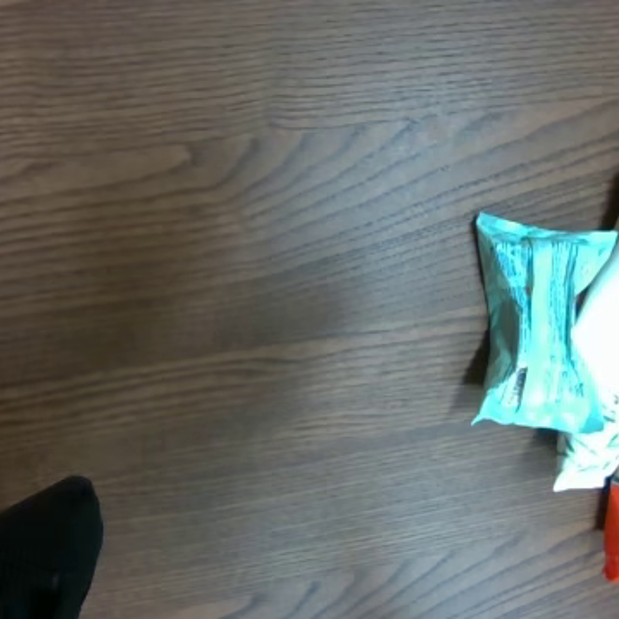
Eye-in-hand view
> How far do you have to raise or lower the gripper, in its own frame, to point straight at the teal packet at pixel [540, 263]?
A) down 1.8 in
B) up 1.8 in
A
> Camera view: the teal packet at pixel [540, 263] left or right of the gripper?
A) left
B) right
B
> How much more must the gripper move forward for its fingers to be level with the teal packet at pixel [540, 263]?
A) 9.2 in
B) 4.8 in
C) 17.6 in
A
